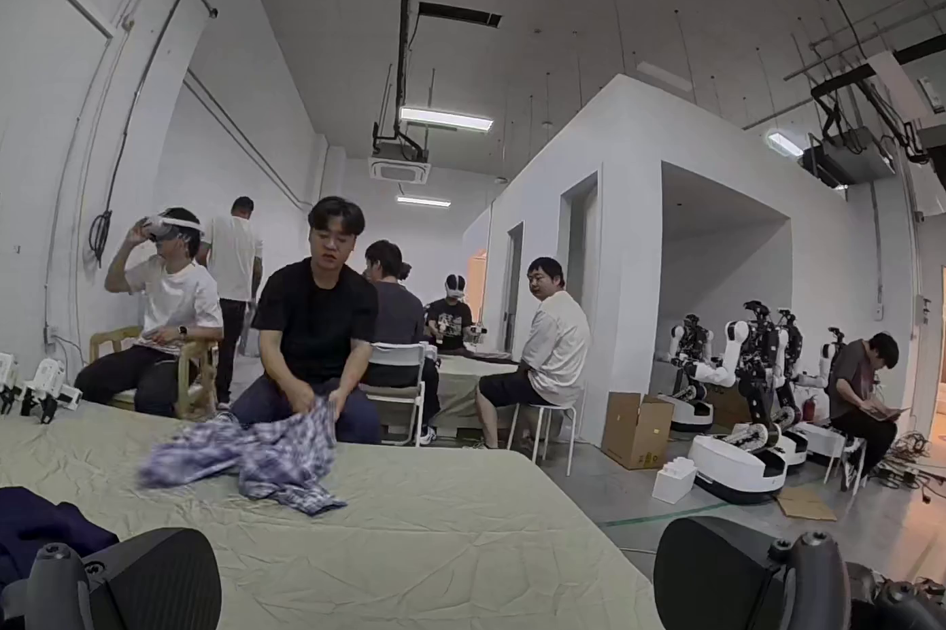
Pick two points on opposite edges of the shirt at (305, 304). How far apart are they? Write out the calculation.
Physical size ≈ 40.1 cm
Edges: (272, 274), (350, 345)
Size in the image = √((350 − 272)² + (345 − 274)²) = 105 px
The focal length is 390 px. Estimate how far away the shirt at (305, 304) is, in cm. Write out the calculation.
Depth = focal length × physical size ÷ size in the image = 390 × 40.1 ÷ 105 = 148.9 cm
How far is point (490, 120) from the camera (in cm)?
457.9
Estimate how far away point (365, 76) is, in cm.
620.2
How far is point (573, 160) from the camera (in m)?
3.511
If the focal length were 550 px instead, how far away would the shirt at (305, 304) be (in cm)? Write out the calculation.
Depth = focal length × physical size ÷ size in the image = 550 × 40.1 ÷ 105 = 210.0 cm
